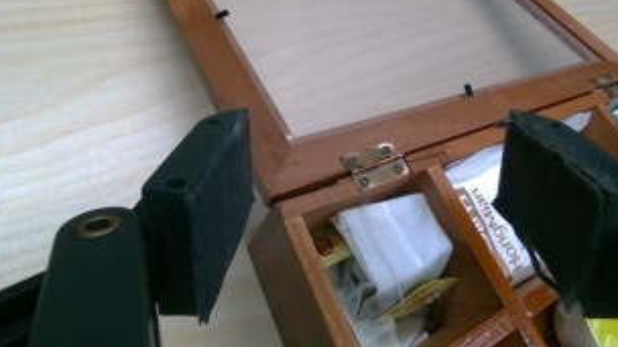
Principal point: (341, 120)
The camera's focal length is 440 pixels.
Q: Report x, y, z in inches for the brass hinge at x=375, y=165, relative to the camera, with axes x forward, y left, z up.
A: (6.5, -0.5, -0.7)
